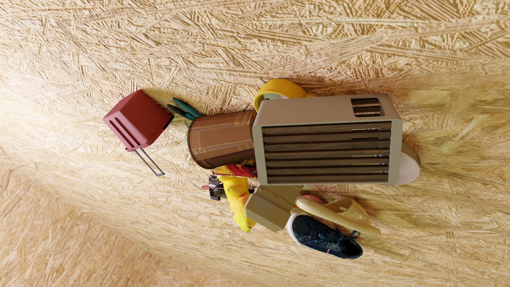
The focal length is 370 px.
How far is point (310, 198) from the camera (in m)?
1.079
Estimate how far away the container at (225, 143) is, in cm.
83.8
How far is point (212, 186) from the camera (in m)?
1.227
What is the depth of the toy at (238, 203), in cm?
108.7
